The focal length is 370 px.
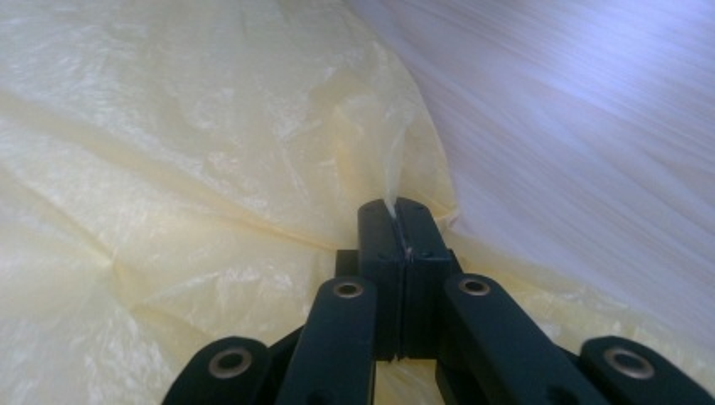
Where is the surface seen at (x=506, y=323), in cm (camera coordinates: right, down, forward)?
(2.5, 2.0, 6.1)

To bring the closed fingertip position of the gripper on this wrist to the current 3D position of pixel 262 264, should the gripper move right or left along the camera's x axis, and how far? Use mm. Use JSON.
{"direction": "left", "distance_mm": 34}

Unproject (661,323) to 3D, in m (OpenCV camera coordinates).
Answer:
(0.086, 0.034, 0.103)

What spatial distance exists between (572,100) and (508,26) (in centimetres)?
4.7

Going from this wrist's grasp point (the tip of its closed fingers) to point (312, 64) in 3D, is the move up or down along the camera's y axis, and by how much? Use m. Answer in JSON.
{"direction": "up", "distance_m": 0.061}

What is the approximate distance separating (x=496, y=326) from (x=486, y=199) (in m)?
0.069

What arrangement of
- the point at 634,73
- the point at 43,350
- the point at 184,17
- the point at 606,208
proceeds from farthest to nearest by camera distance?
the point at 184,17 > the point at 634,73 > the point at 606,208 > the point at 43,350

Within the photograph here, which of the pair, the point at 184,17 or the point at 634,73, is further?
the point at 184,17

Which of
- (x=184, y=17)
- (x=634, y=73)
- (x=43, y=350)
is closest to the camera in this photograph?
(x=43, y=350)

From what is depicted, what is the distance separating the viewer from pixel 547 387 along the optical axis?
4.8cm

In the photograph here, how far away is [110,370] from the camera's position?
0.085m

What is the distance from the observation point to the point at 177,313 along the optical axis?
90 millimetres

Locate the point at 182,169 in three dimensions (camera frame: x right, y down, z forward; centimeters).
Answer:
(-5.5, -1.1, 11.6)

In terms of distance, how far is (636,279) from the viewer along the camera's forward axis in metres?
0.109

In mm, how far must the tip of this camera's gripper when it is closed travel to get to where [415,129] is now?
34

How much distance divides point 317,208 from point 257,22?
10.5 cm

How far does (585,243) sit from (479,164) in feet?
0.136

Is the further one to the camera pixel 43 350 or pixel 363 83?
pixel 363 83

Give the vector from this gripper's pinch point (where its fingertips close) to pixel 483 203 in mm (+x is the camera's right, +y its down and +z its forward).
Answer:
(33, -6, 10)

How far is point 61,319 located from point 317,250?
66 millimetres

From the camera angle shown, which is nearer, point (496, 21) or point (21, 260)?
point (21, 260)

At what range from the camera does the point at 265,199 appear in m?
0.111

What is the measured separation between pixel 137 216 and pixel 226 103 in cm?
5.3

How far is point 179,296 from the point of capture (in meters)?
0.092

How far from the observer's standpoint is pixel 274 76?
144mm

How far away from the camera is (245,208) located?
0.109 metres

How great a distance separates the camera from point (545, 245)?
11.4cm
